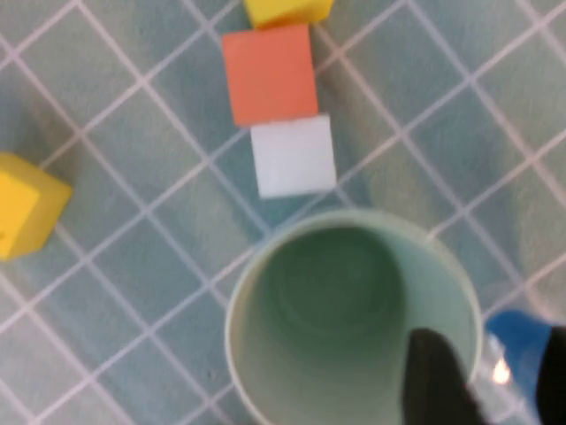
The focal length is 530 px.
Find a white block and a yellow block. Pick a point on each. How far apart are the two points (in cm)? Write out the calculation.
White block: pixel (294, 155), depth ~ 23.0 cm
Yellow block: pixel (266, 13), depth ~ 22.1 cm
Gap across the image ~ 5.8 cm
Depth gap = 23.0 - 22.1 = 0.9 cm
Total distance = sqrt(gap across the image**2 + depth gap**2) = sqrt(5.8**2 + 0.9**2) = 5.9 cm
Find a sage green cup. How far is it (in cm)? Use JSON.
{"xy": [329, 301], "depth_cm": 26.0}
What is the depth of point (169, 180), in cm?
25.9
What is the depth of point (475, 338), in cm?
17.7
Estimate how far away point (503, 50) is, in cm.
27.5
